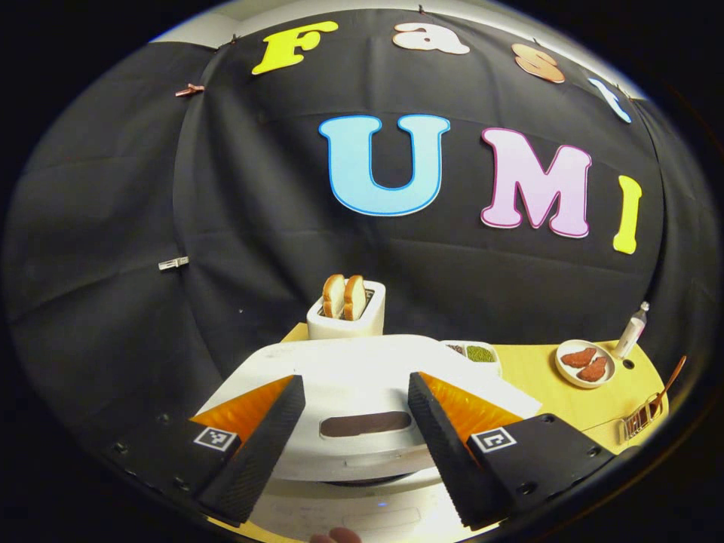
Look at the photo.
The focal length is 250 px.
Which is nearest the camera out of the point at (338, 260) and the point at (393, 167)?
The point at (393, 167) is nearer.
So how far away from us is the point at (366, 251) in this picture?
Approximately 23.5 inches.
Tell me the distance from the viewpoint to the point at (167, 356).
21.4 inches.
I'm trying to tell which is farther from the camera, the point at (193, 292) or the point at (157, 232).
the point at (193, 292)
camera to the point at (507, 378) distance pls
Roughly 16.3 inches from the viewpoint.
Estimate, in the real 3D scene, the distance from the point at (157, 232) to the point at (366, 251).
Around 25.2 inches, point to point.
